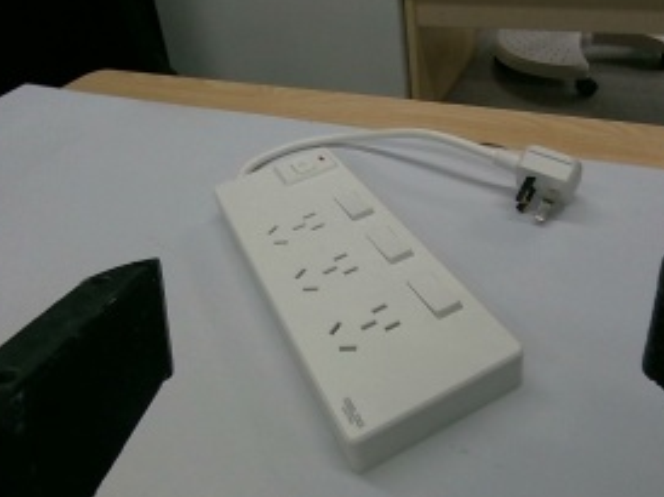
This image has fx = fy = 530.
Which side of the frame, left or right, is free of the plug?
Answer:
left
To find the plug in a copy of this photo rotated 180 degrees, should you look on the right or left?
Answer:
left
